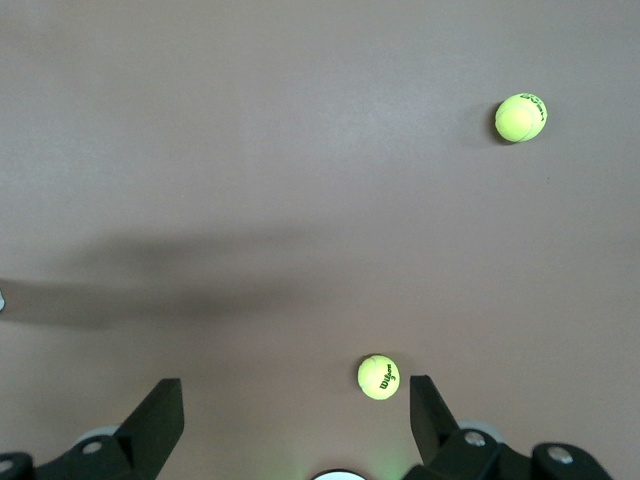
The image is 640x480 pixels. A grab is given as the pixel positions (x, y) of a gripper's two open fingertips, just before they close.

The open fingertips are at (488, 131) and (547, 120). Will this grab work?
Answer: Yes

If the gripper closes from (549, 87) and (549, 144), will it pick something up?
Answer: No

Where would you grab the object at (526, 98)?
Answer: [[512, 88], [520, 148]]

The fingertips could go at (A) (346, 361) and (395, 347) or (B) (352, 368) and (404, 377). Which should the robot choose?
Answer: B

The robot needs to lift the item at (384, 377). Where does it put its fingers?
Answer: [[352, 380], [403, 368]]

